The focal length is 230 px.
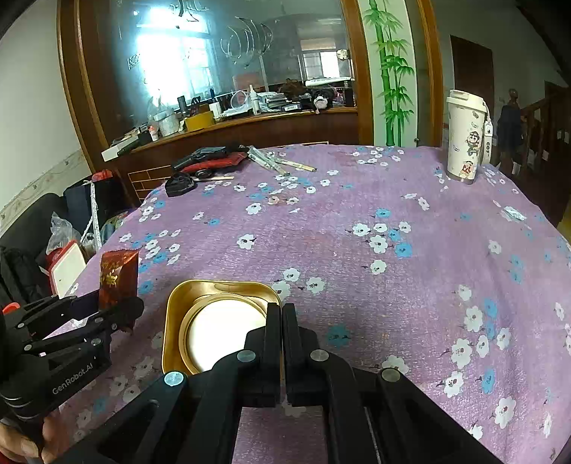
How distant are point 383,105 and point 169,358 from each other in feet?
3.082

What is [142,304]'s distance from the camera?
6.36 inches

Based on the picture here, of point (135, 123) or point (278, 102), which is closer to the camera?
point (278, 102)

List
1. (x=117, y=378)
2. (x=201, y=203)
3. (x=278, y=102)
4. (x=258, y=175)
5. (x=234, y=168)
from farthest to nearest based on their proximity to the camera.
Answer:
(x=278, y=102), (x=234, y=168), (x=258, y=175), (x=201, y=203), (x=117, y=378)

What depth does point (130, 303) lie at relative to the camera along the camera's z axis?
0.490 ft

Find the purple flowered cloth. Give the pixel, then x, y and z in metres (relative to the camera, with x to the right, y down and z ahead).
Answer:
[393,276], at (0.113, 0.044, 0.219)

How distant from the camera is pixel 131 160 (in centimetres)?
90.0

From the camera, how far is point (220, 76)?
2.491ft

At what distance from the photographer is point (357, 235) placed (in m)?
0.278

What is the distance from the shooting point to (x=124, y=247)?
33.0 cm

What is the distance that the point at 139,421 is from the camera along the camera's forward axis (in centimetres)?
3.9

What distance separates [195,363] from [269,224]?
0.232 meters

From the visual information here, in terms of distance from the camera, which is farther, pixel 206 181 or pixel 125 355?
pixel 206 181

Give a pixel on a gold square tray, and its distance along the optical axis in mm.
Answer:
(175, 302), 113 mm

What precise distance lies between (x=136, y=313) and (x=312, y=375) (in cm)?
16.0

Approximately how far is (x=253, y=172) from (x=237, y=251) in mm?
260

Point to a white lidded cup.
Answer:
(466, 134)

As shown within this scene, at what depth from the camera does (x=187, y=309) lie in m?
0.117

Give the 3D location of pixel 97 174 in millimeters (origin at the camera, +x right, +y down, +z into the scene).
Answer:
(-1017, -338, 920)

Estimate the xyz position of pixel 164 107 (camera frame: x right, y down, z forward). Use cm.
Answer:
(-56.8, -61.4, 88.1)
